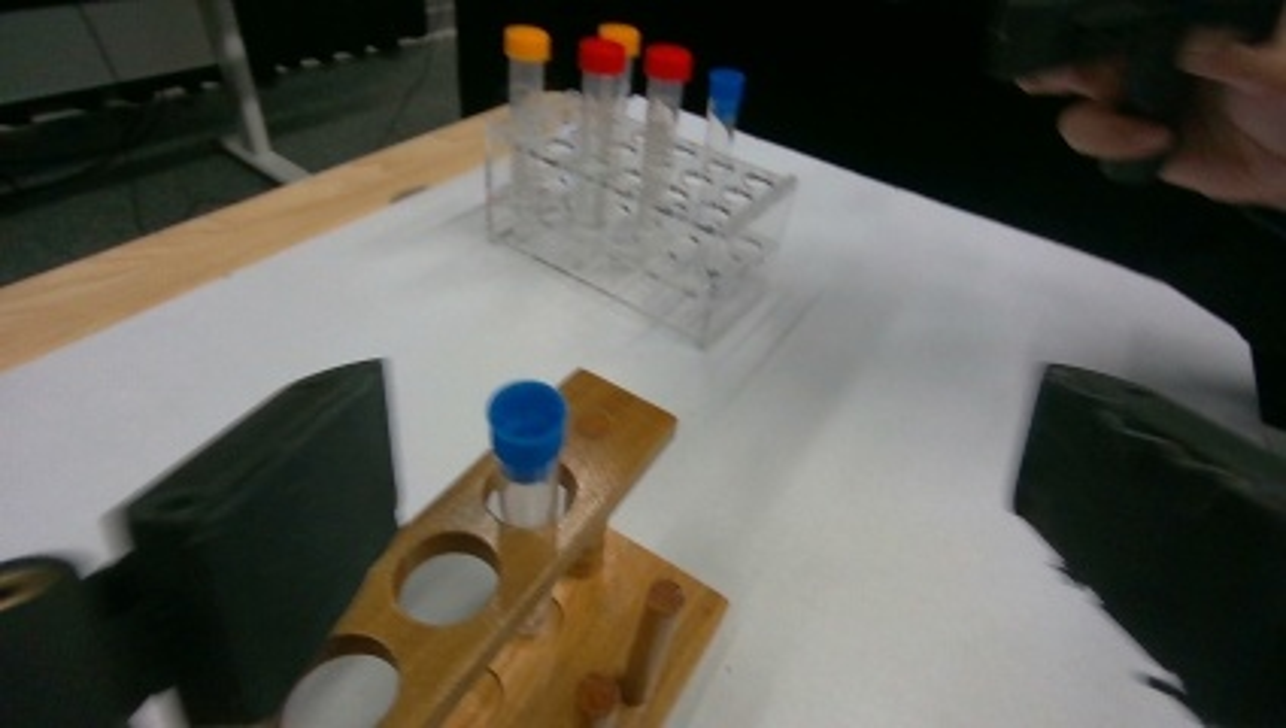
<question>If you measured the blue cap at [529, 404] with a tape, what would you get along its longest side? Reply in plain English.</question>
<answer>0.021 meters end to end.</answer>
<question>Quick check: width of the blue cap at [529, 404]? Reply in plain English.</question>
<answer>Close to 0.014 meters.</answer>
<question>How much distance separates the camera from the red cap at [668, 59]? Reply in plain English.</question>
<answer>Depth: 0.311 meters.</answer>
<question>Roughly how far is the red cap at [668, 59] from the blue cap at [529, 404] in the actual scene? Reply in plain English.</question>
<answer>Looks like 0.234 meters.</answer>
